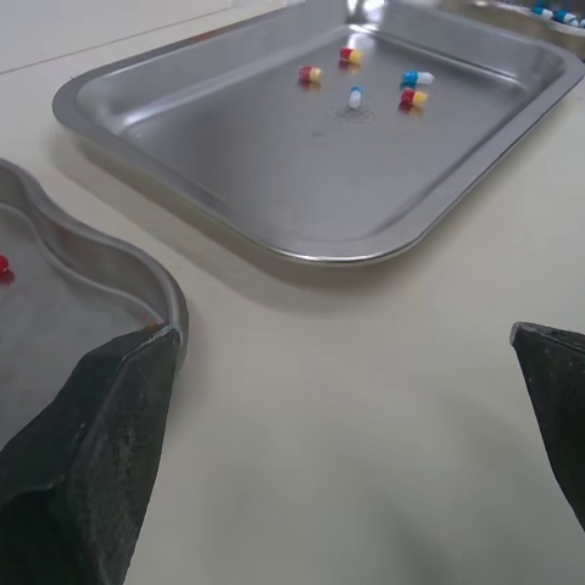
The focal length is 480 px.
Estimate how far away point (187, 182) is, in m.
0.199
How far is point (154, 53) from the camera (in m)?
0.296
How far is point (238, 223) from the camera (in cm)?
18.0
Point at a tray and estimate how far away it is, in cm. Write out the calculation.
Position in the image: (323, 182)
Edge pixels: (76, 131), (525, 131)
Span in pixels = 525 - 76 = 449 px
Actual span ≈ 22.6 cm
Depth = focal length · actual span / span in pixels = 480 · 22.6 / 449 = 24.2 cm
